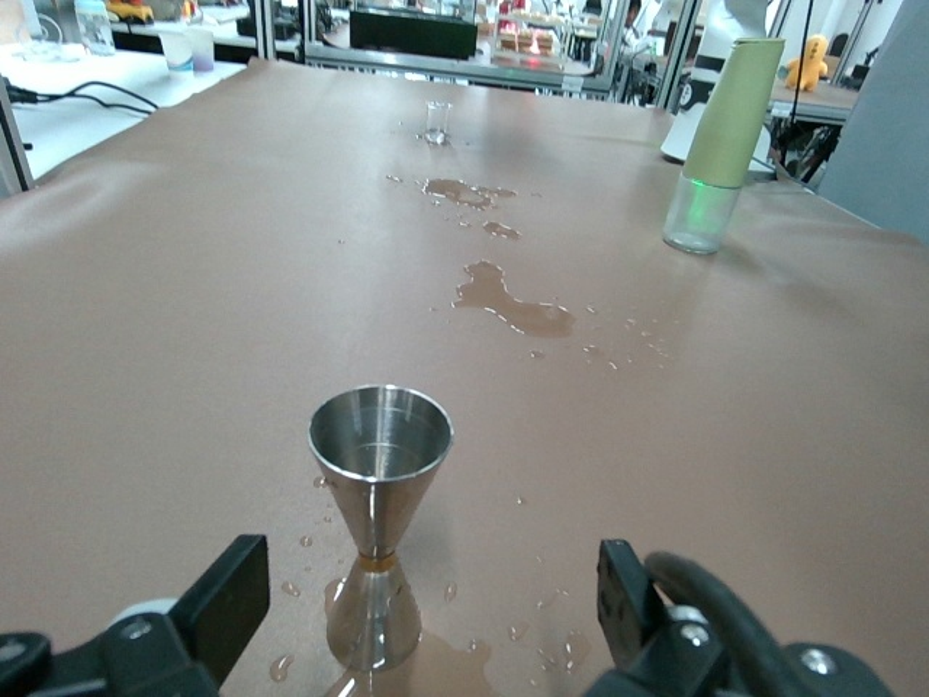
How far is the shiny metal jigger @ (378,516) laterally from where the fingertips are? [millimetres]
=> left: 19
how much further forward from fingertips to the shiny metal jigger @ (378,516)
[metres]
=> 0.020
